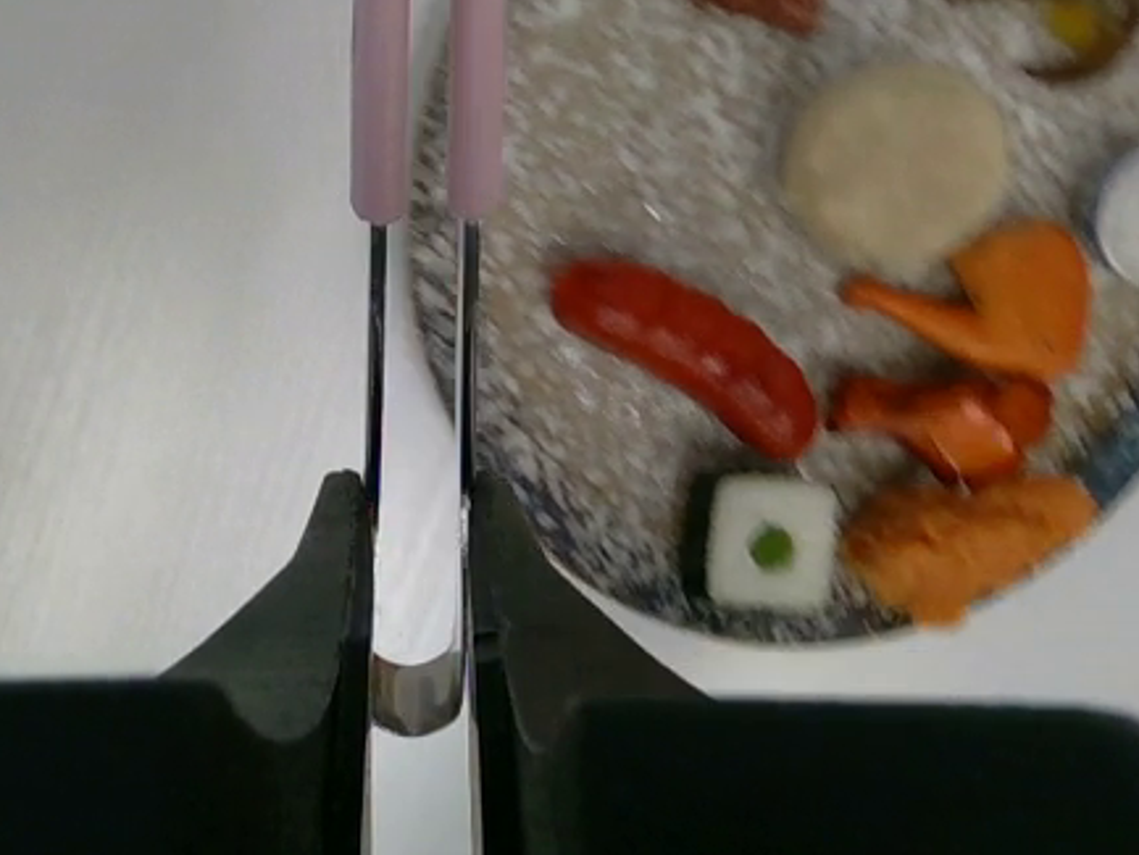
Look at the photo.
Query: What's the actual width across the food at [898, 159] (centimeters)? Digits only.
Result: 5.8
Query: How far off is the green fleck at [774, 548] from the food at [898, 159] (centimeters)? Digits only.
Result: 11.8
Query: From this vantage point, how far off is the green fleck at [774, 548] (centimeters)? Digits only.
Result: 30.6
